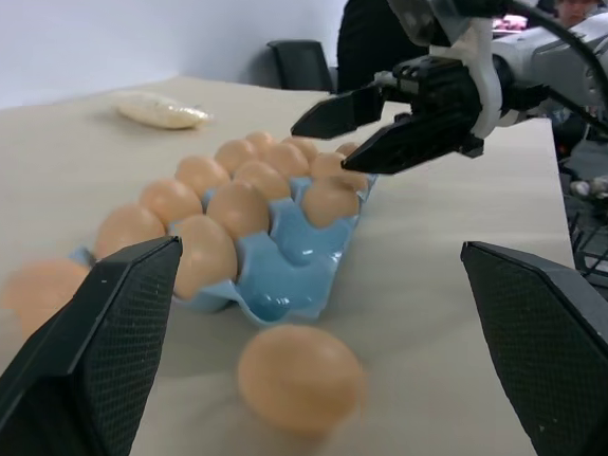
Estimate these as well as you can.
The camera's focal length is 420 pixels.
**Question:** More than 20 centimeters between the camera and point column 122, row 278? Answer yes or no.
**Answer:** no

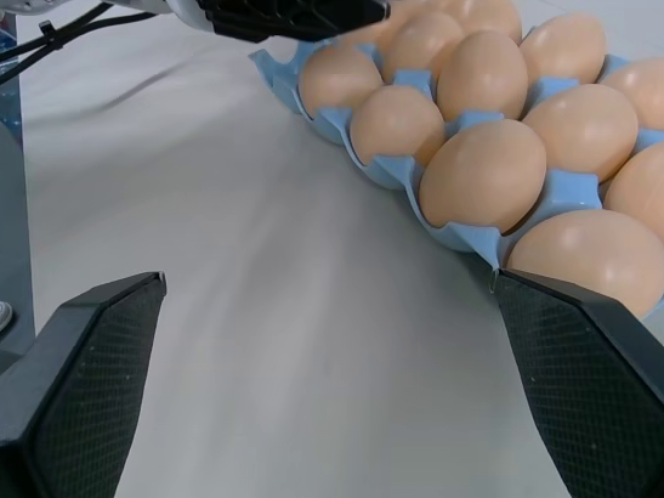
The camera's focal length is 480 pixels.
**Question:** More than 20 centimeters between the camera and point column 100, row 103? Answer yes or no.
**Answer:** yes

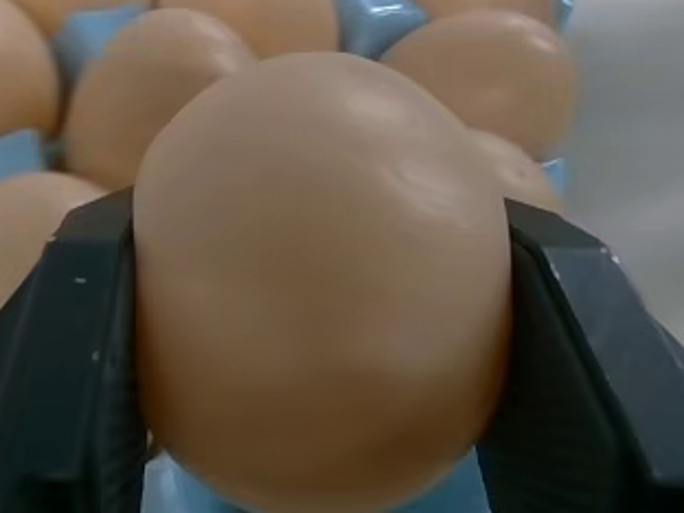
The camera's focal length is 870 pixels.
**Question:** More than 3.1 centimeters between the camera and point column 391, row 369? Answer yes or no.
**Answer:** yes

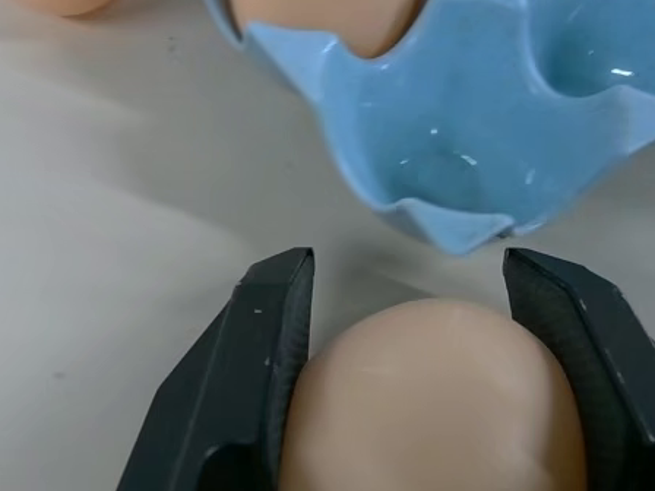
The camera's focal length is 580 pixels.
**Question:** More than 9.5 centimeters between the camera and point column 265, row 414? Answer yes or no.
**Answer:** no

